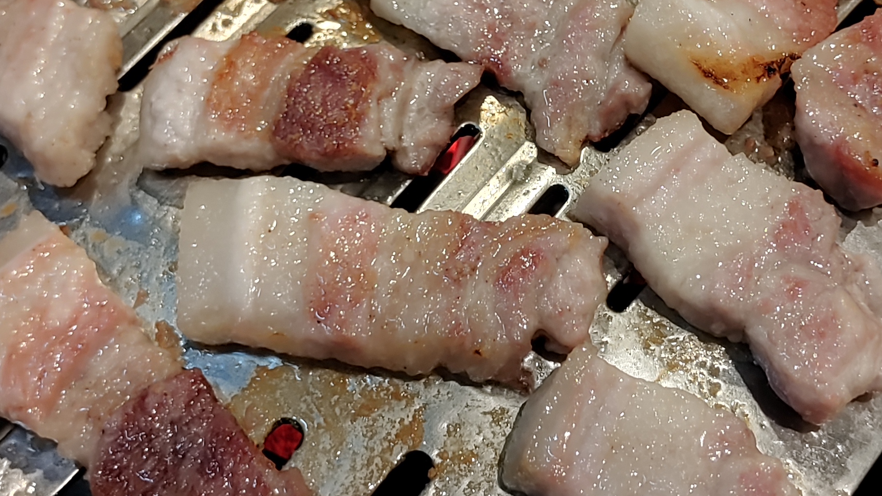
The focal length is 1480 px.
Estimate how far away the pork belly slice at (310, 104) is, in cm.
27.9
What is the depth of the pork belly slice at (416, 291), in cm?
23.7
